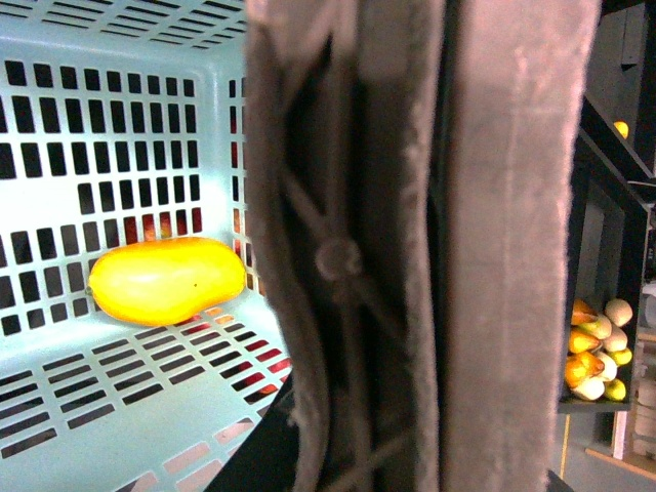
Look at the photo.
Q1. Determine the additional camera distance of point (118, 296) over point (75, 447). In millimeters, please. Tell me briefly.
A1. I'd say 64 mm.

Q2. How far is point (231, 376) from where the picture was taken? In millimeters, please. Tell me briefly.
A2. 262 mm from the camera.

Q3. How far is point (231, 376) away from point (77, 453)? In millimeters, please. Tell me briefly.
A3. Around 89 mm, point to point.

